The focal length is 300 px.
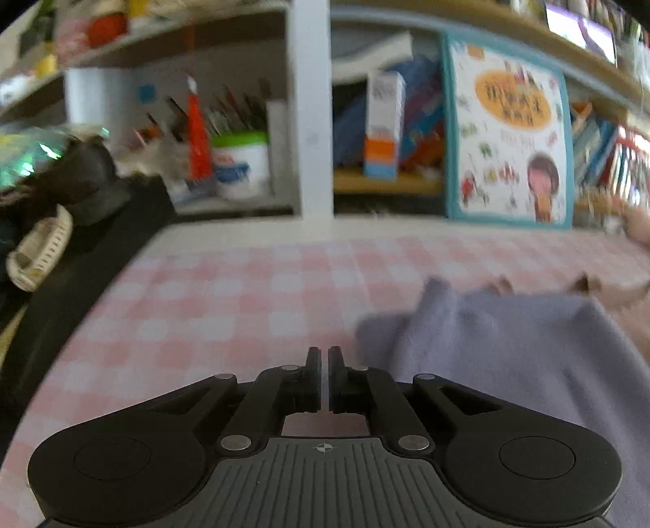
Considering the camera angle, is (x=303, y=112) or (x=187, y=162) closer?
(x=303, y=112)

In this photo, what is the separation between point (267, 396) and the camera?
80mm

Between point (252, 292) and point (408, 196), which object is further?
point (408, 196)

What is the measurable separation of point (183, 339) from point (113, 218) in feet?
0.614

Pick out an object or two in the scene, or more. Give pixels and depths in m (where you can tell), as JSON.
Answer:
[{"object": "dark block", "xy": [81, 260], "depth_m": 0.213}, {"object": "lilac cloth", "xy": [508, 345]}, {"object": "woven strap", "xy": [39, 252]}, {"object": "pink-checked counter", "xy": [228, 309], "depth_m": 0.219}, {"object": "white shelf post", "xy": [311, 122], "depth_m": 0.320}]

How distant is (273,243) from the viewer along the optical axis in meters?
0.317

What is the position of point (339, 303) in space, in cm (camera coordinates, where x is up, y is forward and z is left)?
(-1.7, 22.7, -1.0)

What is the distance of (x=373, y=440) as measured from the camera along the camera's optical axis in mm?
61

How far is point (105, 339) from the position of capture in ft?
0.600

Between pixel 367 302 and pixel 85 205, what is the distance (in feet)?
1.007

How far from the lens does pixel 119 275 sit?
26.0 cm

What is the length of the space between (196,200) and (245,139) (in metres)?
0.124

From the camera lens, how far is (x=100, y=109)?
387 millimetres

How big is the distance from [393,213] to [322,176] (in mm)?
118

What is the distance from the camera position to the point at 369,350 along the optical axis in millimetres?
174

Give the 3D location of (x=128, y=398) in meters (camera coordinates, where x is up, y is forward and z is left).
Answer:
(-0.070, 0.143, 0.118)

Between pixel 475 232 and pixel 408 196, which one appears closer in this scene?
pixel 475 232

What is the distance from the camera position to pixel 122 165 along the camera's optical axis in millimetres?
394
